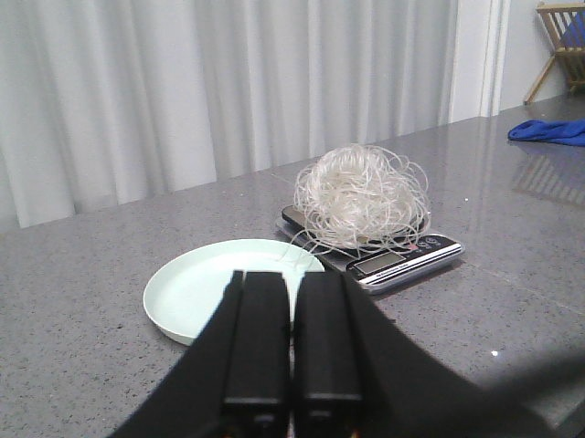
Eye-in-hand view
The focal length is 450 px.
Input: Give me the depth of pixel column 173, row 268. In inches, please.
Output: 19.6 inches, roughly.
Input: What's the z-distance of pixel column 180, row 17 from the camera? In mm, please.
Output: Roughly 725 millimeters from the viewpoint.
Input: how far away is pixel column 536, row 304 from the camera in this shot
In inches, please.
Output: The depth is 17.1 inches.
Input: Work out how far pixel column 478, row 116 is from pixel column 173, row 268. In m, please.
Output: Just about 1.023 meters.
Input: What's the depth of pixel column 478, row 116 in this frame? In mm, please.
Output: 1236 millimeters from the camera.
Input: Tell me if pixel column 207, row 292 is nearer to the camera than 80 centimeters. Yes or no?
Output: Yes
